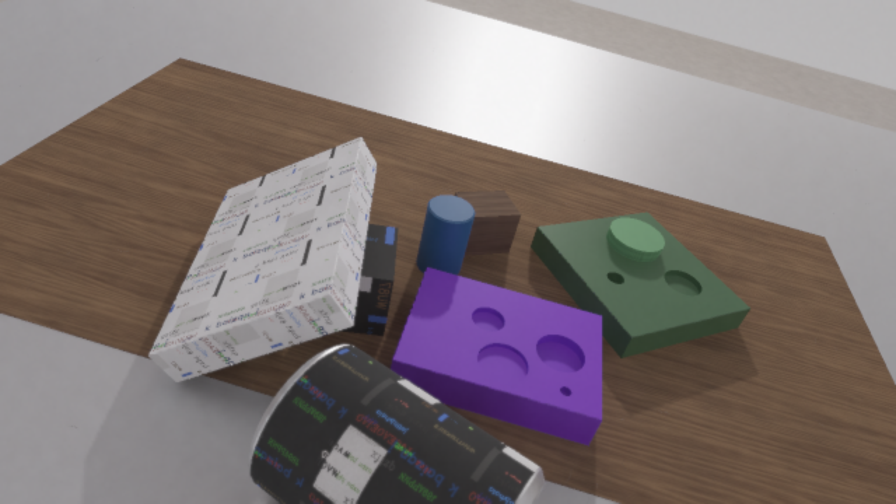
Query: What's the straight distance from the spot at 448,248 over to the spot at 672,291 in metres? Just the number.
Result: 0.16
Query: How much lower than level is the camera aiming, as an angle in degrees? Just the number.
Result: 37
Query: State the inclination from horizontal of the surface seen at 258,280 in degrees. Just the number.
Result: 34
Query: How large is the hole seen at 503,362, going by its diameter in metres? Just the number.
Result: 0.03
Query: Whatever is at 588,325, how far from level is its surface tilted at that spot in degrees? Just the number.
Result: 0
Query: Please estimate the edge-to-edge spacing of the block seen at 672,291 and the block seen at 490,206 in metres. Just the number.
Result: 0.02
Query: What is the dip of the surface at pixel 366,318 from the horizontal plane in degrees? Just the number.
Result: 90
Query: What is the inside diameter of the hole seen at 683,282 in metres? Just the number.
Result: 0.03
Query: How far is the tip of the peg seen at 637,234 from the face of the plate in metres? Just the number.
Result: 0.01
